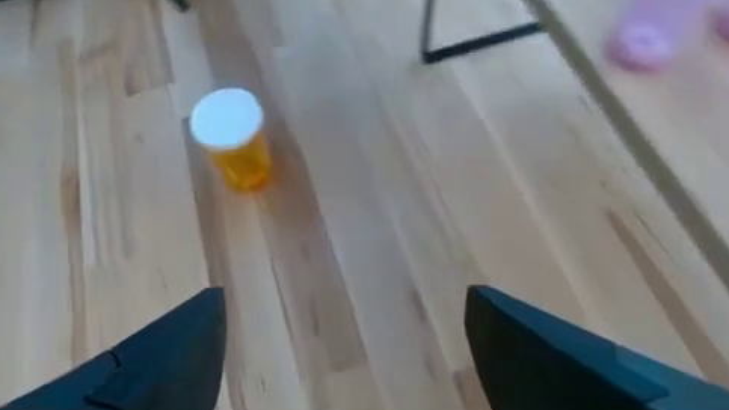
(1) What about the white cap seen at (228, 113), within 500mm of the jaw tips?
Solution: yes
